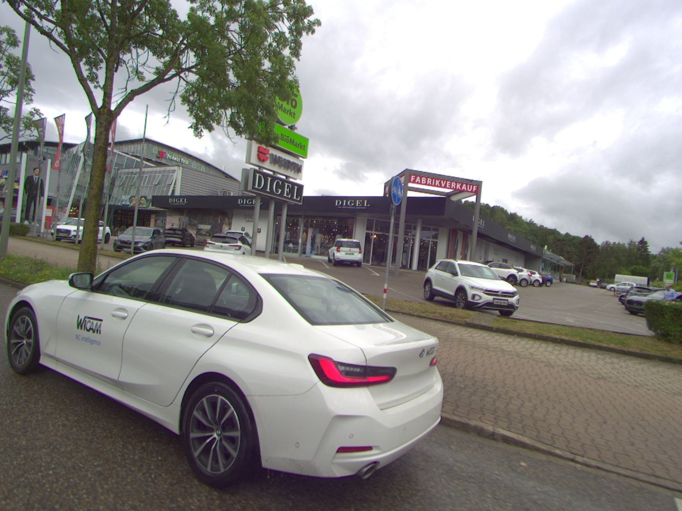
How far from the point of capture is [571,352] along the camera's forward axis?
9.00 meters

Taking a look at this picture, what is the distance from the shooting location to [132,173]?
51242 mm

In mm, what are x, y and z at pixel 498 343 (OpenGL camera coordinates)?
(3470, -1850, -9023)

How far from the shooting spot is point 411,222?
29657 mm

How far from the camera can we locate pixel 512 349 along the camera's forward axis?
8.45 metres

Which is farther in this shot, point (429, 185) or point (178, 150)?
point (178, 150)

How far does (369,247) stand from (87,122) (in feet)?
67.8

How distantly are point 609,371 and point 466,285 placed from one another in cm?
522

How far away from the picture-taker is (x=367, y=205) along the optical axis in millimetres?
27842

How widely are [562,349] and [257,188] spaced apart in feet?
39.7

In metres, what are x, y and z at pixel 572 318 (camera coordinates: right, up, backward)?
(8.33, -2.19, -14.67)

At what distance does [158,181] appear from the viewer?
47.2 m

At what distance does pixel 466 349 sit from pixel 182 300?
236 inches

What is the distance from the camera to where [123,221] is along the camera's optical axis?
64571 millimetres

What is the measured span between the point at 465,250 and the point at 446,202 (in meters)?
10.4

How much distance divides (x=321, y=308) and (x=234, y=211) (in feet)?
120

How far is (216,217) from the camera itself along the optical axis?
3920 cm

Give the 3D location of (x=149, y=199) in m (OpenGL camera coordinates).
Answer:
(-20.82, 5.81, -47.33)

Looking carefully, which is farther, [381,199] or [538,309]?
[381,199]

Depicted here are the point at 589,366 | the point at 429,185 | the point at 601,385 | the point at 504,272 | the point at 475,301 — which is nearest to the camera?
the point at 601,385

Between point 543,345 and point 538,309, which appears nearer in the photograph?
point 543,345

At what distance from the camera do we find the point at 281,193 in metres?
17.9

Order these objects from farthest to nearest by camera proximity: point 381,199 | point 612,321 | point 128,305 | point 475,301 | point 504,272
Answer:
point 504,272 → point 381,199 → point 612,321 → point 475,301 → point 128,305
